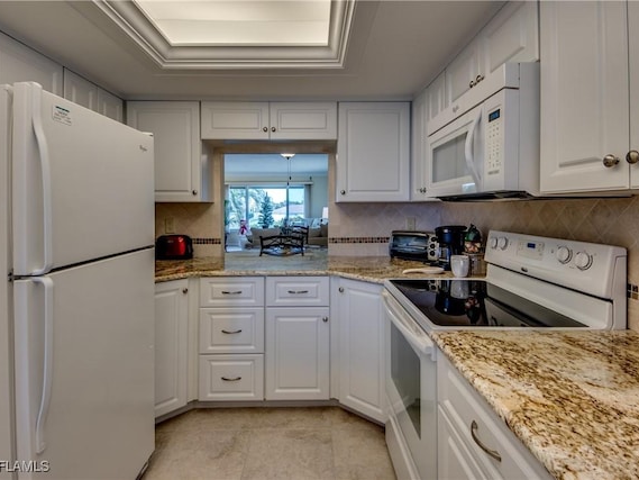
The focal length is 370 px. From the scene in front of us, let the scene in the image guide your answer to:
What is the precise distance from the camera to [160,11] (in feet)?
6.18

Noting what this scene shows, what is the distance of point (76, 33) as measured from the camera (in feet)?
5.50

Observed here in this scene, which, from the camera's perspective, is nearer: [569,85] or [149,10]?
[569,85]

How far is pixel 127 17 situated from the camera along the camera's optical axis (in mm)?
1611

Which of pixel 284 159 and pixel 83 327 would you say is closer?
pixel 83 327

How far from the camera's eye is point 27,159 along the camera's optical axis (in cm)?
104

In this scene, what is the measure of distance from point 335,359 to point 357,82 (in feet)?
5.53

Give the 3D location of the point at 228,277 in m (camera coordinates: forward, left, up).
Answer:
(2.27, 0.55, -0.23)

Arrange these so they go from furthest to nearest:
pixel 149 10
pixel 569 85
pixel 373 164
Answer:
pixel 373 164 > pixel 149 10 > pixel 569 85

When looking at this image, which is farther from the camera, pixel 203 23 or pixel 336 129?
pixel 336 129

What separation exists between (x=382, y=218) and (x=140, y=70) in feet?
6.02

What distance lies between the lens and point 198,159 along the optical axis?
2550mm

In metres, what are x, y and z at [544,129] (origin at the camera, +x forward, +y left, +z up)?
(1.10, -0.68, 0.33)

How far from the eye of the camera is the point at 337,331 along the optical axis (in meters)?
2.26

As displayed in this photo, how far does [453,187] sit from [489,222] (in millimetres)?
606

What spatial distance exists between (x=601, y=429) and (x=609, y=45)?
84cm

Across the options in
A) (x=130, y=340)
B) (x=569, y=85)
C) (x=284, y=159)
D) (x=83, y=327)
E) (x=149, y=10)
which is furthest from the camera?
(x=284, y=159)

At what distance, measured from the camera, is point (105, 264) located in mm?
1368

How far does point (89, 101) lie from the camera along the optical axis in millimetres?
2176

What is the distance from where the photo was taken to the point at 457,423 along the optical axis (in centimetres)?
94

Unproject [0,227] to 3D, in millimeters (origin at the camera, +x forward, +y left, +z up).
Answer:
(1041, 871, 34)

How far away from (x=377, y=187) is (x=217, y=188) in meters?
1.26

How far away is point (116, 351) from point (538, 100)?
174 centimetres
